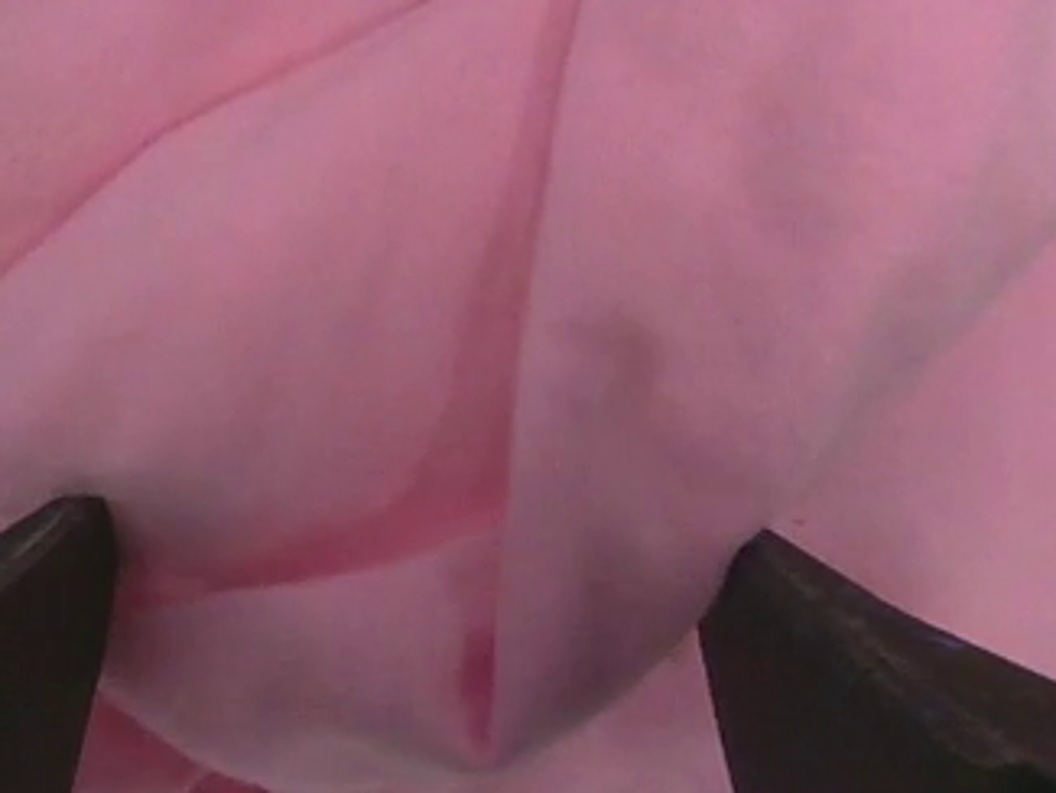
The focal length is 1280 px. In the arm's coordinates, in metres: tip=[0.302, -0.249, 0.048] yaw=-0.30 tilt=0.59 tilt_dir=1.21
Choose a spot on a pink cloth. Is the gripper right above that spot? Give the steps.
Pink cloth: pixel (495, 102)
Spot straight below the gripper: (398, 536)
Gap right in the image ≈ 0.010 m
Gap up in the image ≈ 0.050 m
Image right, in the arm's axes = (cos(yaw), sin(yaw)) = (cos(-0.30), sin(-0.30)) = (0.955, -0.296)
Image up, in the arm's axes = (-sin(yaw), cos(yaw)) = (0.296, 0.955)
Move = gap right × image right + gap up × image up = 0.010 × (0.955, -0.296) + 0.050 × (0.296, 0.955) = (0.024, 0.045) m
New position = tip + move = (0.302, -0.249) + (0.024, 0.045) = (0.326, -0.204) m
Distance to move = √(0.024² + 0.045²) = 0.051 m
Lined up (within 0.02 m)? 0.051 ≥ 0.02, so no
